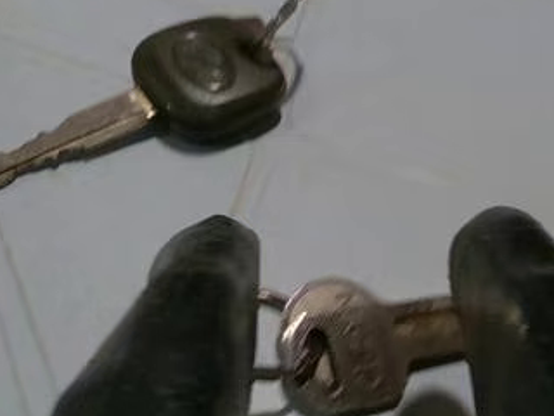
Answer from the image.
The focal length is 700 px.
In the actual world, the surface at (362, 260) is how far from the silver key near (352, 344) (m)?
0.021 metres.
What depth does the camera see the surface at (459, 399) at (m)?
0.122 metres.
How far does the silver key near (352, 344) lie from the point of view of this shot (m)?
0.125 metres.
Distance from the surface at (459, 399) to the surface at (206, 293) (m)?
0.062 metres.
